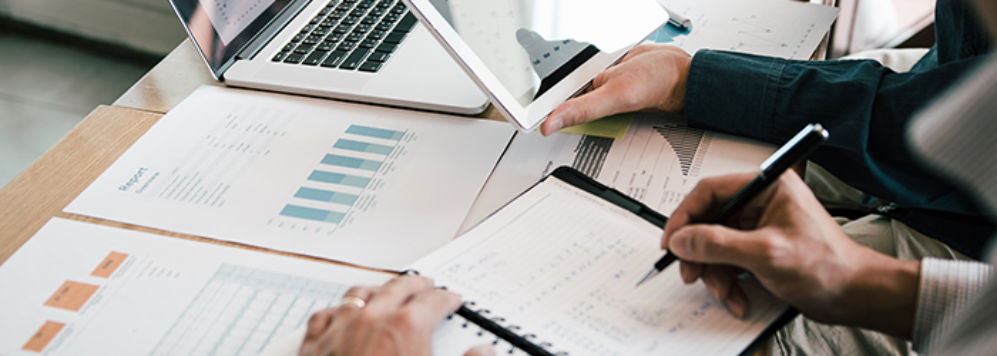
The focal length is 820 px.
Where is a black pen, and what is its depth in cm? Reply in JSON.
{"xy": [757, 184], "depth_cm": 42.6}
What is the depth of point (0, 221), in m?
0.54
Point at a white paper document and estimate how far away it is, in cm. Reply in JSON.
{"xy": [301, 177], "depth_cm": 56.1}
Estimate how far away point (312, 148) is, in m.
0.59
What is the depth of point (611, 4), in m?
0.58
